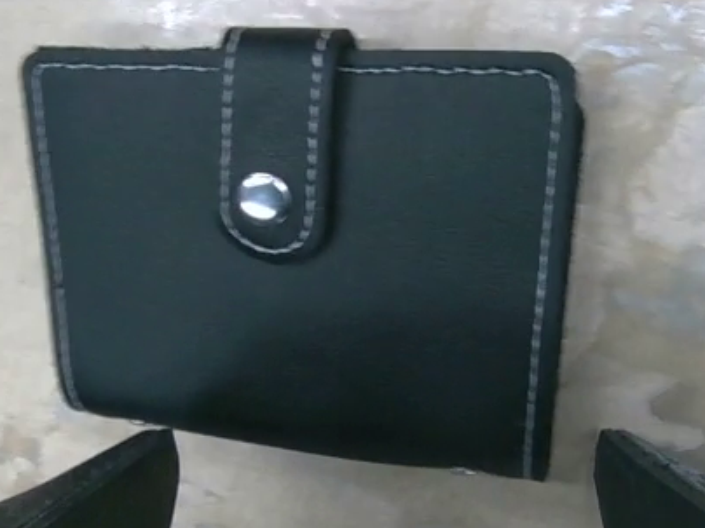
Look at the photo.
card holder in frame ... Yes.
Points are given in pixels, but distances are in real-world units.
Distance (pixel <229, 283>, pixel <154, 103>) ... 3.5 cm.
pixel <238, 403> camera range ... 15.2 cm.
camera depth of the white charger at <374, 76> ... Can't see any white charger.
